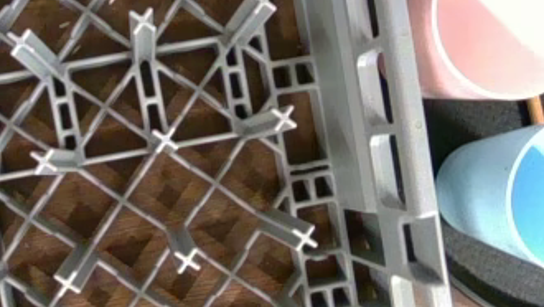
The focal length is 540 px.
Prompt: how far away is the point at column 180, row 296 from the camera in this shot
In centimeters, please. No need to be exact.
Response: around 31 centimeters

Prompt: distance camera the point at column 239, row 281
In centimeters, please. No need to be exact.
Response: around 32 centimeters

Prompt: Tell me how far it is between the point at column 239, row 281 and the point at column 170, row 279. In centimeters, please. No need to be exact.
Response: around 4 centimeters

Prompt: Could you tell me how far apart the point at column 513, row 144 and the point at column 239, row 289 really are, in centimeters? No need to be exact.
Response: around 16 centimeters

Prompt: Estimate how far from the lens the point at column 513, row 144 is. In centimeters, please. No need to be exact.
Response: around 28 centimeters

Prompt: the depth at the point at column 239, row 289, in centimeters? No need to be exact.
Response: around 32 centimeters

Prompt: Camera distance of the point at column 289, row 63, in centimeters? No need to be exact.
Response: around 32 centimeters

